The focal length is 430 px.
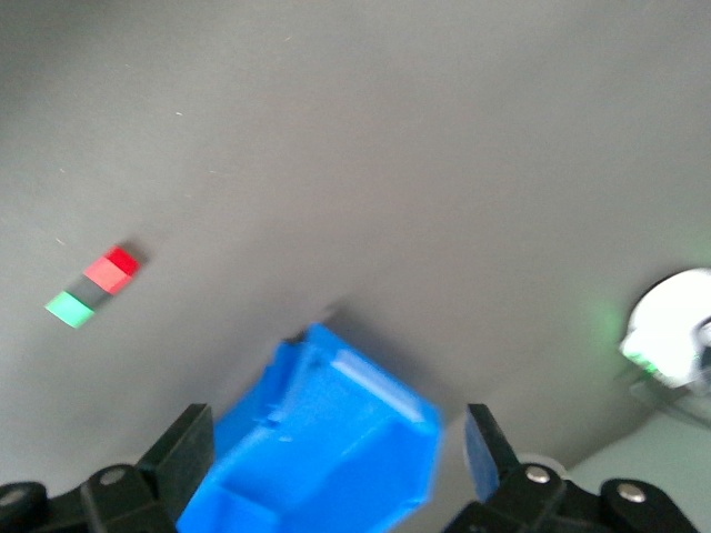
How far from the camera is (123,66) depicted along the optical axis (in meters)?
0.44

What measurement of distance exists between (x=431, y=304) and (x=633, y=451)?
50.0cm

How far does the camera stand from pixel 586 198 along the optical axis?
0.56 metres

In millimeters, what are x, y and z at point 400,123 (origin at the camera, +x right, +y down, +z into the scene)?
(48, -166, 494)

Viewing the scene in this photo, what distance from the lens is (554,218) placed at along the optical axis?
0.57 meters

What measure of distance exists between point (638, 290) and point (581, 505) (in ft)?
2.16

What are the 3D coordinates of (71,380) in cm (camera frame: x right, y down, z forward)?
(-39.8, 15.6, 59.0)

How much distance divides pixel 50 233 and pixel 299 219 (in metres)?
0.29

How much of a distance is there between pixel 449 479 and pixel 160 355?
0.55 m

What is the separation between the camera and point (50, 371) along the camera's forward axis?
1.904 ft

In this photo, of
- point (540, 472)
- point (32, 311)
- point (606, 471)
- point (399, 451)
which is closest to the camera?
point (540, 472)

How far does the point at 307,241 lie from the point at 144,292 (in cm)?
21.8

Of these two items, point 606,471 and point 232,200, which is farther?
point 606,471

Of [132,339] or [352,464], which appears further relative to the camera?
[352,464]

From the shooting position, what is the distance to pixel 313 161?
50.2 cm

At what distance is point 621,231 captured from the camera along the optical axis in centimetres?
59.4

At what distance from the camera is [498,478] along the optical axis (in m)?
0.11

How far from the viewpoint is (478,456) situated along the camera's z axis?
12.9 centimetres

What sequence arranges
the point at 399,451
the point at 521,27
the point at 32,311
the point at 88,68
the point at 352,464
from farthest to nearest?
1. the point at 352,464
2. the point at 399,451
3. the point at 32,311
4. the point at 521,27
5. the point at 88,68

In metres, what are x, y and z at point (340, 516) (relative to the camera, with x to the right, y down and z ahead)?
(-0.027, 0.380, 0.651)

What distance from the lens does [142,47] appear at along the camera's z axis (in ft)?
1.41

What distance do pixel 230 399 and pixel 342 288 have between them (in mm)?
245

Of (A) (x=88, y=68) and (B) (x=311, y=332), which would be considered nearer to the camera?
(A) (x=88, y=68)
